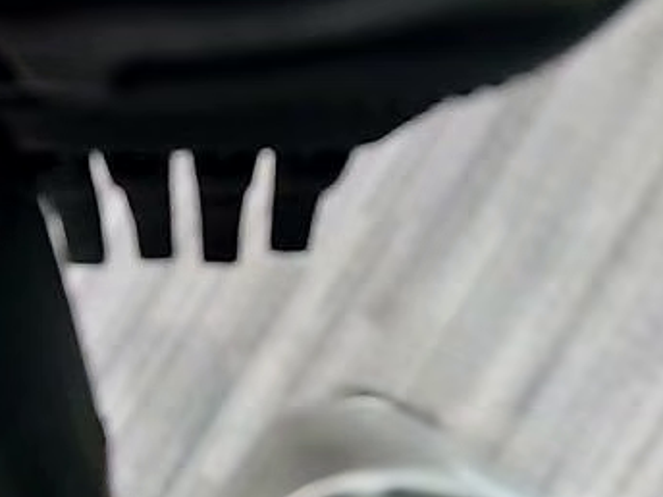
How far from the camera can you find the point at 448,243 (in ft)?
2.112

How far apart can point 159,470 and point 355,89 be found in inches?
23.86

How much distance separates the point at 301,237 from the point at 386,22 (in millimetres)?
152

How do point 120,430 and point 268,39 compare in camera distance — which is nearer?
point 268,39

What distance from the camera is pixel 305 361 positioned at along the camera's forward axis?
0.604 metres

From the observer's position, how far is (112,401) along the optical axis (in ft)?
1.949

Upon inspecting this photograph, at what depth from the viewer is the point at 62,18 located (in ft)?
0.141

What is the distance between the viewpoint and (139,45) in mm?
47

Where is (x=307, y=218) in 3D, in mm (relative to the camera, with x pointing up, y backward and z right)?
(9, -180, -8)

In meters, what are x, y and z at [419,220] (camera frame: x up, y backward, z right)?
(0.029, -0.645, 0.089)

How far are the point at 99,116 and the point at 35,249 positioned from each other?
1.5cm

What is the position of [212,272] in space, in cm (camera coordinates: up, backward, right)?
(-2.6, -61.7, -12.8)

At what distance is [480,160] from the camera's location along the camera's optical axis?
0.661 metres

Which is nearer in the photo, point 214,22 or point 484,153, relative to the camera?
point 214,22

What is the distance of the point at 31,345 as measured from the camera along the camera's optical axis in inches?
2.03

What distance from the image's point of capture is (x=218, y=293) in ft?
2.013

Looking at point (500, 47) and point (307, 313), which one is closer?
point (500, 47)

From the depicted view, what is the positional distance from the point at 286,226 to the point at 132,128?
12.5 centimetres

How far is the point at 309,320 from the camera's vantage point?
2.012 ft

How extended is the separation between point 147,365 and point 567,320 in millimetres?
436
